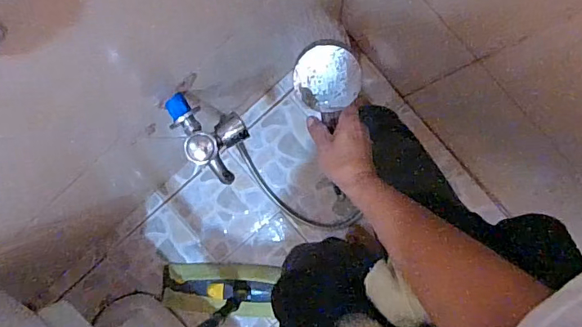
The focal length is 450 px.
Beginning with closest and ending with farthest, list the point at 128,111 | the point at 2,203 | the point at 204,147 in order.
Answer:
1. the point at 204,147
2. the point at 2,203
3. the point at 128,111

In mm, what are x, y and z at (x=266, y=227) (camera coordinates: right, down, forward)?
(-60, 158, 1122)

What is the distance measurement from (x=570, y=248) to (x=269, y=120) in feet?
2.30

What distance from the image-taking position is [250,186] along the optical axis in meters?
1.11

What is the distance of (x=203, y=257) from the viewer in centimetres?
113.0

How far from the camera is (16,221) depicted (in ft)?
2.57

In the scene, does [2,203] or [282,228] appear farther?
[282,228]

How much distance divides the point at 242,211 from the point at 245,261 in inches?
4.85

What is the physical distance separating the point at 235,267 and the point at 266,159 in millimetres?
280

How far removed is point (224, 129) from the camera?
620mm

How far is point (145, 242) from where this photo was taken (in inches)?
45.44

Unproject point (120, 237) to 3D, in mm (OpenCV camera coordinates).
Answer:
(-433, 188, 1155)

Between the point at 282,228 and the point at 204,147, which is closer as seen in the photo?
the point at 204,147

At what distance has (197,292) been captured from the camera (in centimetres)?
111.4

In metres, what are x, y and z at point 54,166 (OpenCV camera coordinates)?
(-0.462, 0.006, 0.888)

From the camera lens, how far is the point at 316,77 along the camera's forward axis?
1.634 ft

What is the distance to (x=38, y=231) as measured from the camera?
0.80 metres

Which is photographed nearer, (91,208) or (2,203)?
(2,203)

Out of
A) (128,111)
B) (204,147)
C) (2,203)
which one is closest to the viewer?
(204,147)

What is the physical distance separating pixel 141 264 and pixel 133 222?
11.0cm

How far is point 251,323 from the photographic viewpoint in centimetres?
115.1

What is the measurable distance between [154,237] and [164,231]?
1.13 inches

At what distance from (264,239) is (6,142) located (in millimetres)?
592
